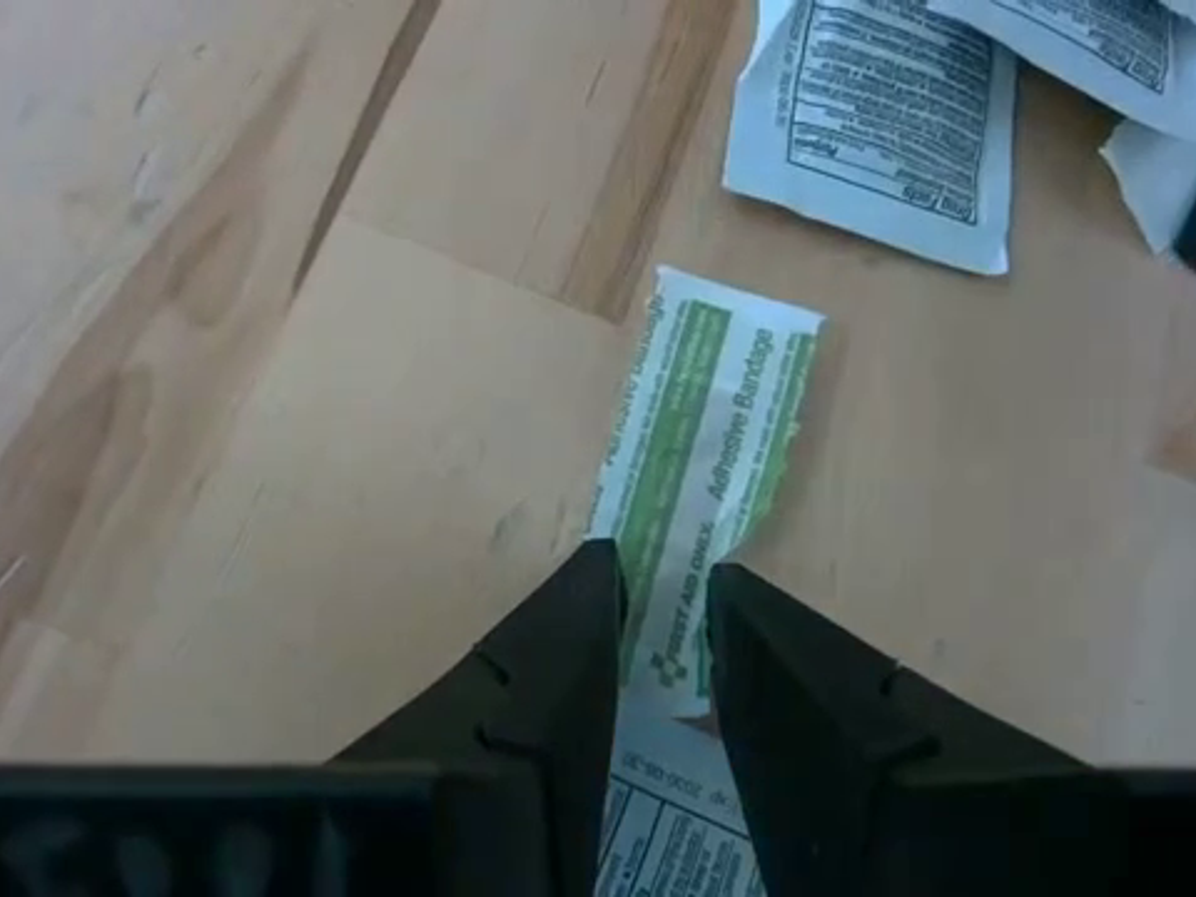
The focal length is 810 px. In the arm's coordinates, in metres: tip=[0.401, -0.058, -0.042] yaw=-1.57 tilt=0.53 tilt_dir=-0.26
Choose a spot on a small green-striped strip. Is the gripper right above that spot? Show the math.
Small green-striped strip: pixel (646, 531)
Going straight down, the gripper lands at: (643, 596)
Offset right in the picture ≈ 0.001 m
Offset up in the picture ≈ 0.009 m
Picture right, in the arm's axes = (cos(yaw), sin(yaw)) = (cos(-1.57), sin(-1.57)) = (0.001, -1.000)
Picture up, in the arm's axes = (-sin(yaw), cos(yaw)) = (1.000, 0.001)
Move = offset right × picture right + offset up × picture up = 0.001 × (0.001, -1.000) + 0.009 × (1.000, 0.001) = (0.009, -0.001) m
New position = tip + move = (0.401, -0.058) + (0.009, -0.001) = (0.410, -0.059) m
Distance to move = √(0.009² + (-0.001)²) = 0.009 m
Lined up (within 0.02 m)? 0.009 < 0.02, so yes
